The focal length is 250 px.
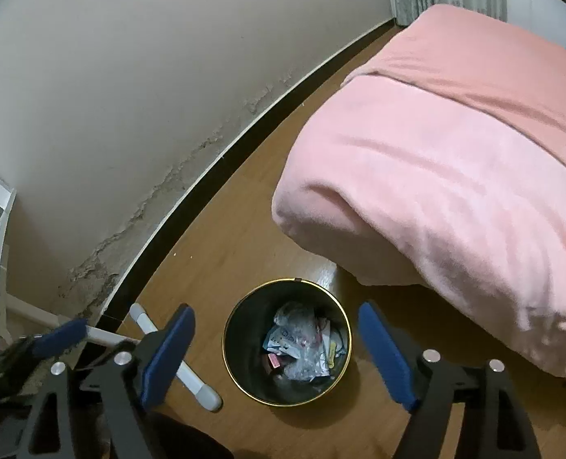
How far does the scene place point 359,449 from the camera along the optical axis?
1.462ft

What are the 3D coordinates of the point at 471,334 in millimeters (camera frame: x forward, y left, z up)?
(500, -526, -280)

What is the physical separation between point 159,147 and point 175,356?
2.761ft

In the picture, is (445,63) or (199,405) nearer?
(445,63)

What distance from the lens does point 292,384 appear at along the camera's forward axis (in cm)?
55.9

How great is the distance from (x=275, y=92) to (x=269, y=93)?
38 millimetres

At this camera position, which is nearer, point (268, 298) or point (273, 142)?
point (268, 298)

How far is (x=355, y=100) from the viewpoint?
1.382 ft

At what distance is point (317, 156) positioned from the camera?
1.113ft

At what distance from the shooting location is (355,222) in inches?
11.44

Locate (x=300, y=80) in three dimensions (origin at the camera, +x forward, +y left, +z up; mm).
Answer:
(1147, -94, 788)

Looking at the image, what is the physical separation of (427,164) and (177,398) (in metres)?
0.92

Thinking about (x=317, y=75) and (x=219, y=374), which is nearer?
(x=219, y=374)

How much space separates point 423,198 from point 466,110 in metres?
0.30

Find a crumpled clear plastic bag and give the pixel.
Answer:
(297, 334)

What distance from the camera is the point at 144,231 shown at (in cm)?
83.6

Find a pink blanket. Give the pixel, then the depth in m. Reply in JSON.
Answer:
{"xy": [460, 159], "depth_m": 0.293}

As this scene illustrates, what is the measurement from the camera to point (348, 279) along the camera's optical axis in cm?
70.5

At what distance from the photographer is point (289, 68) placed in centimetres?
105.1
